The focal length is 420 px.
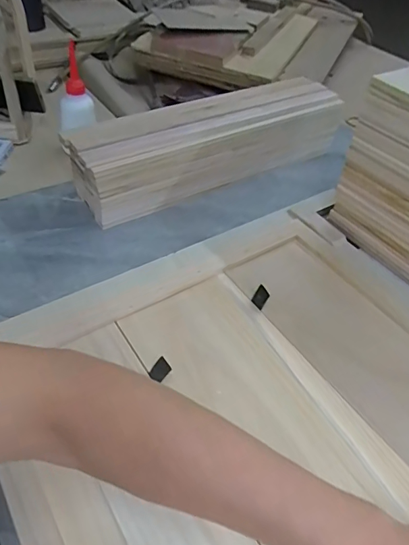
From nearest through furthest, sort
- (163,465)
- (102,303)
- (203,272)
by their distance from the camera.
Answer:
(163,465) < (102,303) < (203,272)

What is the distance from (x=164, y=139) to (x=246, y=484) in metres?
0.45

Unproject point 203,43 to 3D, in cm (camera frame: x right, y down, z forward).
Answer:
(-0.2, -47.4, 86.9)

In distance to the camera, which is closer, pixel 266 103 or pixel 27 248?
pixel 27 248

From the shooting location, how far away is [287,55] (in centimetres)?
91.5

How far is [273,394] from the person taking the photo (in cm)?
42.0

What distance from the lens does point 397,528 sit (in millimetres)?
257

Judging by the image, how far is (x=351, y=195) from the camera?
0.56 m

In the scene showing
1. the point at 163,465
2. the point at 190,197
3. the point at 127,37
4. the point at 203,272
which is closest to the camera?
the point at 163,465

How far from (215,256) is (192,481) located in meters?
0.33

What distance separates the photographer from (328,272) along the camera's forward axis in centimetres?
54.9

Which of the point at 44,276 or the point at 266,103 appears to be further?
the point at 266,103

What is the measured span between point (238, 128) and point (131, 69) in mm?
572

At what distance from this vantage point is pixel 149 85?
0.91 m

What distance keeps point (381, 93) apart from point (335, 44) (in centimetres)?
66.4

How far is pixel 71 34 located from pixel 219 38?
0.33 m

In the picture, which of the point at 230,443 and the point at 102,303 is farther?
the point at 102,303

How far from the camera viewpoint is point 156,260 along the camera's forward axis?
21.13 inches

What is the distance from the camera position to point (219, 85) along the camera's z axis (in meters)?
0.88

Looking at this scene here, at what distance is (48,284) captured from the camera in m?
0.52

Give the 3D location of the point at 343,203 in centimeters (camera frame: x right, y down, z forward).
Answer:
(19.3, -9.6, 58.3)

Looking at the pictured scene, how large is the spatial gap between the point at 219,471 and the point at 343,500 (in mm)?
80

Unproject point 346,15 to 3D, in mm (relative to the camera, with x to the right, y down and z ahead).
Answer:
(383, -692, 1131)
